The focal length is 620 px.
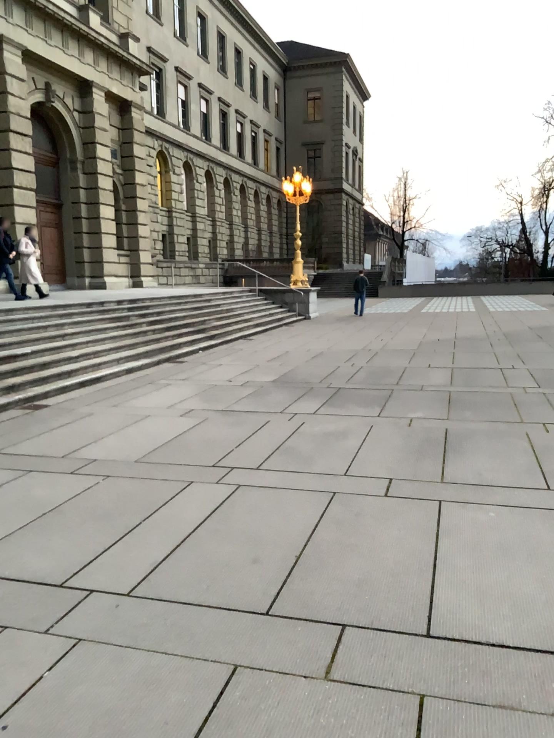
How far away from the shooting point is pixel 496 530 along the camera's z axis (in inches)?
148

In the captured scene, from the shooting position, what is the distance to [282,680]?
2.43m

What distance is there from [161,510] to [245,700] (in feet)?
6.75

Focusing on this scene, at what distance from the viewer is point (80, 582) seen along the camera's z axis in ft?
10.6

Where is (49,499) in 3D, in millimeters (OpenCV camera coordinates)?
(-1664, 1013, 4523)

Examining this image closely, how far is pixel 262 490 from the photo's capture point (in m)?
4.62

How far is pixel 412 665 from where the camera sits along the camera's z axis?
98.2 inches

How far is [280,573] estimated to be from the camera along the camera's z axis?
10.8 feet

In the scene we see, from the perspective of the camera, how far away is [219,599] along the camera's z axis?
3.04 m

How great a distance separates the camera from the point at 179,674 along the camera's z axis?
247 centimetres

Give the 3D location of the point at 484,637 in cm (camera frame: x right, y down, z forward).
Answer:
(91, 120, 268)

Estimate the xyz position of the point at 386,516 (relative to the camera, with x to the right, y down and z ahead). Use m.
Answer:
(0.73, 1.02, 4.05)

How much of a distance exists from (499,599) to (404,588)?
45 cm

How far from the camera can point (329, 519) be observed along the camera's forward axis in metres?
4.04

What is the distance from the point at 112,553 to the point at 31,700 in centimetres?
123
